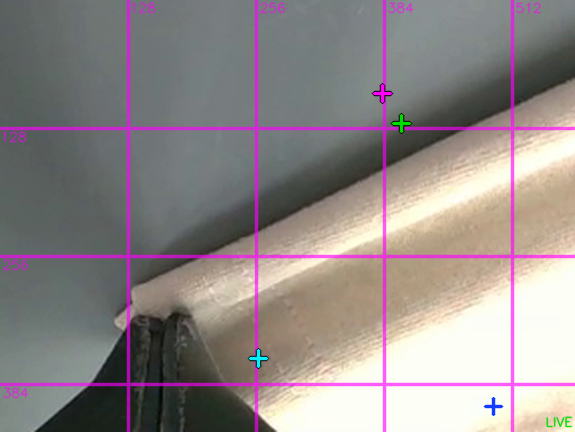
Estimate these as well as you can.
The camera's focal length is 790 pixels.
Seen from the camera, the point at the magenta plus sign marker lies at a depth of five inches.
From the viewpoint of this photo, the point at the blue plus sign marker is seven inches away.
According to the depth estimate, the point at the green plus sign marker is five inches from the camera.
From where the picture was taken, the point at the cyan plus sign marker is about six inches away.
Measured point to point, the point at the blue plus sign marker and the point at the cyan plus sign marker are two inches apart.
